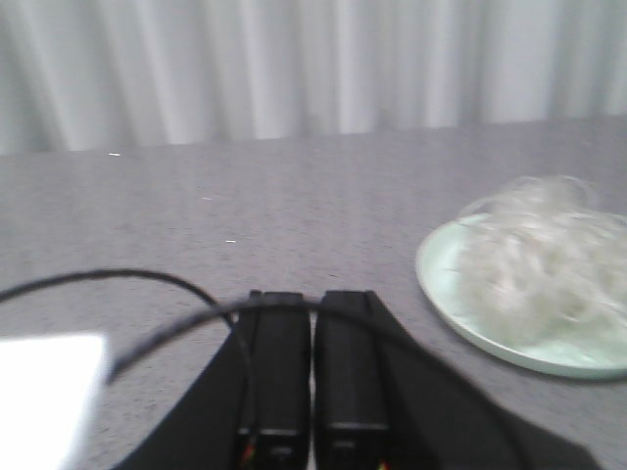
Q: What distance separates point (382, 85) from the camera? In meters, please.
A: 0.711 meters.
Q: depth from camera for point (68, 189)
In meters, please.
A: 0.617 meters.
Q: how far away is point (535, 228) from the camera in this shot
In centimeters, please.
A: 33.4 centimeters.
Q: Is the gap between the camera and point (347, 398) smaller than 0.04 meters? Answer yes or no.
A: No.
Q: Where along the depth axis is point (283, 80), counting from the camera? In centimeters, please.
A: 69.3 centimeters.
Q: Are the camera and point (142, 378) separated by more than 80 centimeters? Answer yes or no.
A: No.
